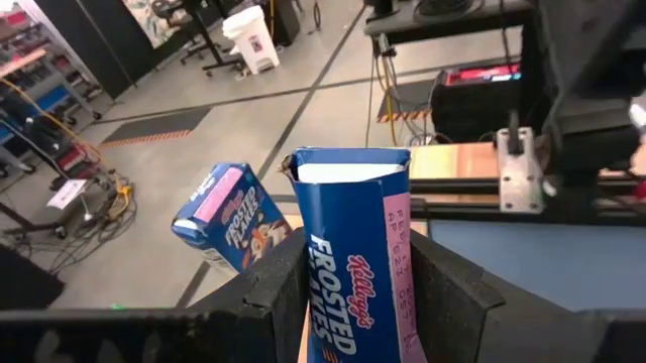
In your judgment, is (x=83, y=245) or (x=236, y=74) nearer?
(x=83, y=245)

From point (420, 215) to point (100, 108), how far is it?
562.1 centimetres

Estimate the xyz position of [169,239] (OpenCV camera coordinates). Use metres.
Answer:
(-1.011, 0.355, 2.098)

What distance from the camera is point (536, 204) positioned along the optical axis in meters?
0.448

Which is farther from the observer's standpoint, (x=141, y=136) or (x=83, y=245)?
(x=141, y=136)

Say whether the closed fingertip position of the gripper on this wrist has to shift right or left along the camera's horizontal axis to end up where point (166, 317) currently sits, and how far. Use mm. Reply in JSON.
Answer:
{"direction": "left", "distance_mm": 27}

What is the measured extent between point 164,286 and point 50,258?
123.9 cm

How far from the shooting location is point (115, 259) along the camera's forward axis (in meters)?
2.132

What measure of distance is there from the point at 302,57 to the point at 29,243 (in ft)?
9.892

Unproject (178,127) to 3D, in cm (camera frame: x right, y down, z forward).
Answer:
(-153.7, -59.3, 339.0)

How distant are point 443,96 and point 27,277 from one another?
253.0 centimetres

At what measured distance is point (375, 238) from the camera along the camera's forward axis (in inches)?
3.26

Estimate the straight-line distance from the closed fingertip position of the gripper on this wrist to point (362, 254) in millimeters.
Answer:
26

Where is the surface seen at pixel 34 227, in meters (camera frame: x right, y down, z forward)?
(-2.242, 0.331, 2.491)

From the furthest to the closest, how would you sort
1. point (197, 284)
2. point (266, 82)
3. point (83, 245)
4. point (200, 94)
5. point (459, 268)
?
1. point (200, 94)
2. point (266, 82)
3. point (83, 245)
4. point (197, 284)
5. point (459, 268)

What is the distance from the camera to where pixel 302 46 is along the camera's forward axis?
3.897 meters

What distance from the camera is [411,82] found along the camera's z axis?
2.511 metres

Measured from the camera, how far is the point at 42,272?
1.967 meters

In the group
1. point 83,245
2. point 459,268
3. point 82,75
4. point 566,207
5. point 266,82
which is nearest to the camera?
point 459,268

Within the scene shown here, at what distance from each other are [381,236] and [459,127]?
5.615 ft

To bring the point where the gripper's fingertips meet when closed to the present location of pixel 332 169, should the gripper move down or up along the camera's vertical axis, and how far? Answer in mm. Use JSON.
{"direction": "up", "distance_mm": 23}

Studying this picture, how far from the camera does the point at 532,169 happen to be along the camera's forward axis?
1.605 ft

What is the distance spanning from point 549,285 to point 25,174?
16.057 feet

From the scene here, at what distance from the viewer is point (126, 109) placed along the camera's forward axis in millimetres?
4441

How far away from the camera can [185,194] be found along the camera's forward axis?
7.967 feet

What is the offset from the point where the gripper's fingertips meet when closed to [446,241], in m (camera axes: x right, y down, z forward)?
(0.167, 0.065, 0.370)

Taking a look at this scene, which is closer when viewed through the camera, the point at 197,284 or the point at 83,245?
the point at 197,284
